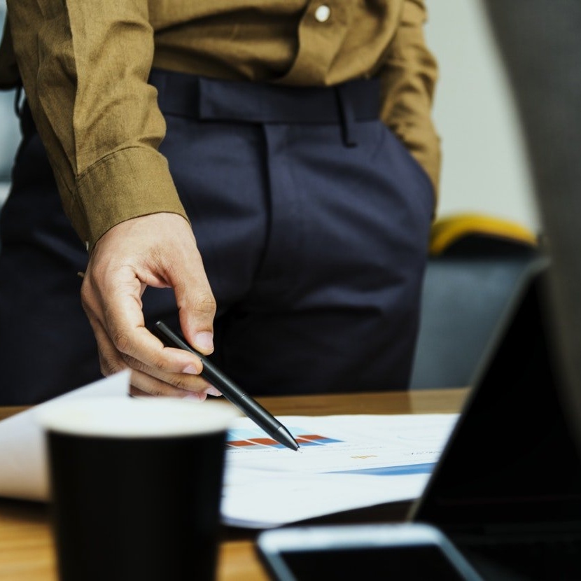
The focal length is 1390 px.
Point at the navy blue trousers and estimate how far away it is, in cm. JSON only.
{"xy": [255, 237], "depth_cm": 141.6}
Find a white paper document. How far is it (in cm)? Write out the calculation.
Pixel: (330, 465)
Edge pixels: (224, 489), (446, 439)
Size in the image = √((446 − 224)² + (489 − 439)²) = 228 px
True size ≈ 15.8 cm
Distance = focal length × true size / size in the image = 1390 × 15.8 / 228 = 96.3 cm
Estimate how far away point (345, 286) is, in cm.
150.6
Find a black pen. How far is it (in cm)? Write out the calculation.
Pixel: (232, 390)
Edge pixels: (156, 323), (296, 449)
Size in the image = √((296 − 156)² + (449 − 323)²) = 188 px
True size ≈ 13.8 cm
Distance = focal length × true size / size in the image = 1390 × 13.8 / 188 = 102.0 cm
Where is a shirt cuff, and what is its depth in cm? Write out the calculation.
Pixel: (122, 192)
Edge pixels: (71, 217), (168, 169)
Size in the image = √((168 − 71)² + (217 − 169)²) = 108 px
True size ≈ 9.5 cm
Distance = focal length × true size / size in the image = 1390 × 9.5 / 108 = 122.3 cm
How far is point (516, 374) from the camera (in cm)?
84.0
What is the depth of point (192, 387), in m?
1.118
